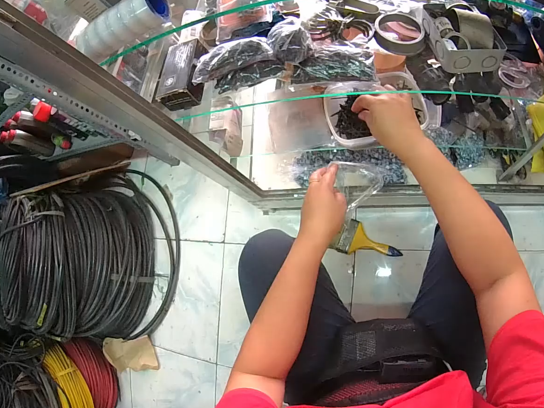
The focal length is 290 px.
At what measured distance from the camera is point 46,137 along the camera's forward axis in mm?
888

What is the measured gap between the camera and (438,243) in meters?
0.398

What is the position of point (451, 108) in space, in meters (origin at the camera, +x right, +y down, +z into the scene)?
(0.425, -0.232, 0.556)

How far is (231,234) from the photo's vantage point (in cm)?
92.3

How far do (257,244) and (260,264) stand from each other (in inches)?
1.28

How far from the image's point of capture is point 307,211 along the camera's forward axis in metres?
0.417

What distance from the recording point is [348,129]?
1.577 feet

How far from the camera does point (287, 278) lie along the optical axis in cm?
37.1

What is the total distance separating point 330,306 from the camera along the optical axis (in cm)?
44.1

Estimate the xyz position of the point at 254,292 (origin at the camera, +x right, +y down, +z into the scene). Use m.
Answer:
(-0.029, 0.147, 0.461)

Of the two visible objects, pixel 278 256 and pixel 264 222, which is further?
pixel 264 222

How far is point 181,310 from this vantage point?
0.919m

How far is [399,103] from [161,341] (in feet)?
3.417

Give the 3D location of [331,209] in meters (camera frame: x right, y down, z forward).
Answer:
(0.083, 0.007, 0.395)

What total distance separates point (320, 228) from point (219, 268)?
60.9 cm

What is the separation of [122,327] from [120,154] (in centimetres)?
73.6

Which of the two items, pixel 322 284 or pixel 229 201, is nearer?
pixel 322 284

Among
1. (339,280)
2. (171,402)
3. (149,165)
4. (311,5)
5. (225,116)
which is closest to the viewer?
(311,5)

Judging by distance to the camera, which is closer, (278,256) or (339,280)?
(278,256)

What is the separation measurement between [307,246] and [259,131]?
19.47 inches

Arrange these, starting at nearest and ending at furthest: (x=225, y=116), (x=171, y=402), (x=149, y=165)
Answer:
(x=225, y=116) → (x=171, y=402) → (x=149, y=165)

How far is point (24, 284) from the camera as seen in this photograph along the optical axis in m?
0.604

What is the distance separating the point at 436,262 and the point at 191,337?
0.816 metres
